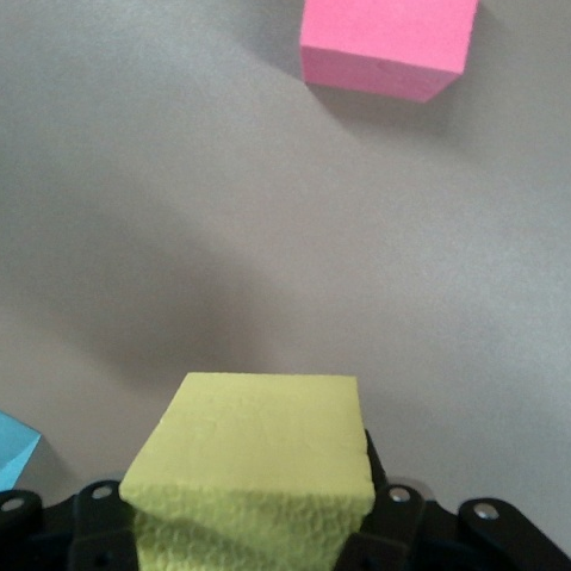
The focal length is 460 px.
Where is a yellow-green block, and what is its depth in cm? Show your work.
Location: (249, 478)
Opposite edges: (128, 472), (370, 472)
Apparent span = 370 − 128 = 242 px
Real span ≈ 6.0 cm
Depth = focal length × real span / apparent span = 460 × 6.0 / 242 = 11.4 cm
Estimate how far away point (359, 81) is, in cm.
20.1
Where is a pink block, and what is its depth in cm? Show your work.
Location: (392, 47)
Opposite edges: (300, 50), (467, 50)
Apparent span = 467 − 300 = 167 px
Real span ≈ 5.9 cm
Depth = focal length × real span / apparent span = 460 × 5.9 / 167 = 16.3 cm
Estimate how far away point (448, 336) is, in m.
0.246
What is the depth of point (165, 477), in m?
0.110
